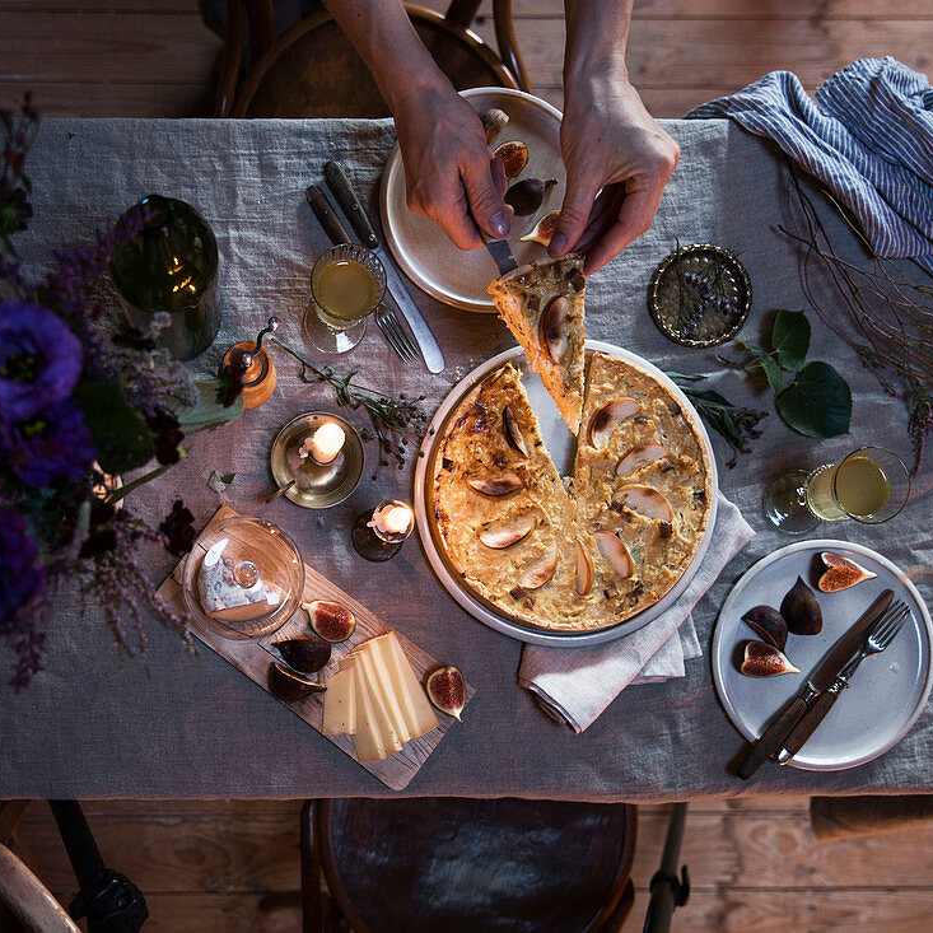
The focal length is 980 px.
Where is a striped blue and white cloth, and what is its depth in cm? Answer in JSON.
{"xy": [911, 172], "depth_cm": 95.2}
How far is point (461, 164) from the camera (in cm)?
82.7
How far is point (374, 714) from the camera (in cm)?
84.7
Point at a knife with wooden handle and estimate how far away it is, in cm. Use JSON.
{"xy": [811, 690], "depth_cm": 90.3}
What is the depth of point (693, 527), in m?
0.873
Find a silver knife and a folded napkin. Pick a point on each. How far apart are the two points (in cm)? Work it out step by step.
Silver knife: at (388, 264), depth ≈ 90.6 cm
Folded napkin: at (635, 651), depth ≈ 87.8 cm
Difference in the image plane ≈ 41.7 cm
Depth difference = 90.6 - 87.8 = 2.8 cm
Distance = √(difference in the image plane² + depth difference²) = √(41.7² + 2.8²) = 41.8 cm
